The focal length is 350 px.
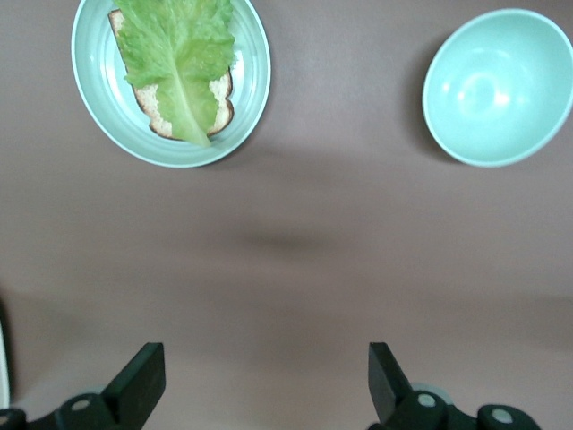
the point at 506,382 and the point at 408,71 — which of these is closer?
the point at 408,71

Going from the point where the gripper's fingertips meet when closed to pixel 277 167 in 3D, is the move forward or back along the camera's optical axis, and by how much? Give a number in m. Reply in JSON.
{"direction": "forward", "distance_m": 0.229}

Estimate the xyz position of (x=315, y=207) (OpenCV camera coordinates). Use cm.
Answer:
(3.1, -1.3, 40.6)

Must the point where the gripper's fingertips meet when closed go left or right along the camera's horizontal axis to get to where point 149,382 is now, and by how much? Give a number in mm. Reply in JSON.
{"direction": "left", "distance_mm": 45}

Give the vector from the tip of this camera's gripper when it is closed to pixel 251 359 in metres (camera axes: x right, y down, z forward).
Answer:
(-0.042, 0.131, 0.311)

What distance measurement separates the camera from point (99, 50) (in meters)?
0.351

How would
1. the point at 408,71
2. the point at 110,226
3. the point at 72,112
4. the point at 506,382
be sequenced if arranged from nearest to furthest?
the point at 408,71 < the point at 72,112 < the point at 110,226 < the point at 506,382

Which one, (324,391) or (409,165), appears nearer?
(409,165)

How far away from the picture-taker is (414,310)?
444 mm

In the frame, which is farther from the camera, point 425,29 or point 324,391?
point 324,391

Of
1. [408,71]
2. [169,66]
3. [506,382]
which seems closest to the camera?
[169,66]

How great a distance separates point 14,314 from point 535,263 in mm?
678

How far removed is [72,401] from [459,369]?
19.51 inches

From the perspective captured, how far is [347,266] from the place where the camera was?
428 millimetres

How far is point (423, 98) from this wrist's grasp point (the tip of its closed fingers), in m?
0.269

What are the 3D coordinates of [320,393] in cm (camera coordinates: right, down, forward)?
(4.5, 24.8, 49.0)

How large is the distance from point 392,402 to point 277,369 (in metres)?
0.398

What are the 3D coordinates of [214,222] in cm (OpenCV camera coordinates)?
(-9.0, 0.4, 41.6)

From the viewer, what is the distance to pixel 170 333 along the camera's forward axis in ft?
1.531

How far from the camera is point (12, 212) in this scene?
420 mm

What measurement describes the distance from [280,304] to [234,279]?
0.222ft

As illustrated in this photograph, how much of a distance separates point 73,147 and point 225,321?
0.278 meters

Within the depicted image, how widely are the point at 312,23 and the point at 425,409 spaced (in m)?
0.354

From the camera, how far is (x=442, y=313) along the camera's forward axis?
0.444 meters

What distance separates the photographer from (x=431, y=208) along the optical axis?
40.2 cm

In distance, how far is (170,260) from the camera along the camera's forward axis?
43.3 cm

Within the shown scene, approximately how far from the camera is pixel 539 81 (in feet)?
1.081
